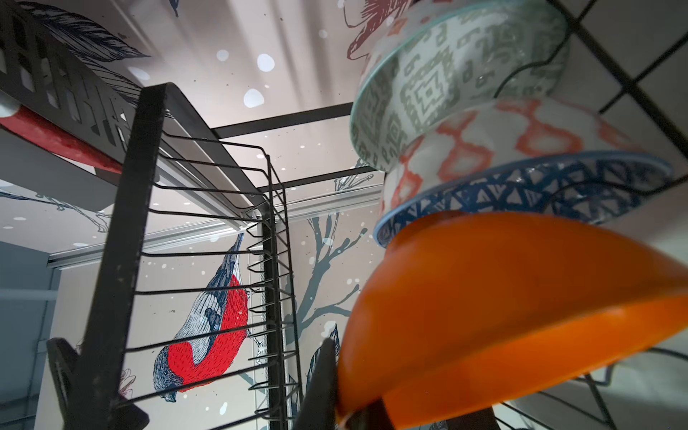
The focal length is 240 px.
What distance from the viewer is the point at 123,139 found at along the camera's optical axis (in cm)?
22.9

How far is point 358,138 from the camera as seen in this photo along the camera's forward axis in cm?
15.7

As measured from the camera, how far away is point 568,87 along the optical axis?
12.6cm

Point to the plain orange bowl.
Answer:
[513,320]

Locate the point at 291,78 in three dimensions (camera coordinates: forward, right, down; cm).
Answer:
(34.5, -7.4, -17.8)

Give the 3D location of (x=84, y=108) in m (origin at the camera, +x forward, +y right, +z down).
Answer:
(0.200, -0.215, -0.081)

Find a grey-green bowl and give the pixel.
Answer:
[439,78]

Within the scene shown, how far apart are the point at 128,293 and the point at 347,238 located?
1.892ft

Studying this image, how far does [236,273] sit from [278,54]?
1.728 ft

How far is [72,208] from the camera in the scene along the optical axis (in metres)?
0.515

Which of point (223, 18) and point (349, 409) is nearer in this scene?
point (349, 409)

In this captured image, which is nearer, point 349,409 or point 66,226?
point 349,409

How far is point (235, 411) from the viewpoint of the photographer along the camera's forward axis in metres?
0.554

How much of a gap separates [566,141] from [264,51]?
0.333 meters

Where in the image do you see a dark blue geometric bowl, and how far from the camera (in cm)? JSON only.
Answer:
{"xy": [521, 186], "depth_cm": 15.6}

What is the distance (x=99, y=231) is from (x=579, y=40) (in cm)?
89.1

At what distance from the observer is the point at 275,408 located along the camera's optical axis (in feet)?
0.757

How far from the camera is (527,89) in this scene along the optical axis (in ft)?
0.474

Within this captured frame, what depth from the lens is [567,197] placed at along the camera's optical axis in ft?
0.447

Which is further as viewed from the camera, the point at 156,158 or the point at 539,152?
the point at 156,158
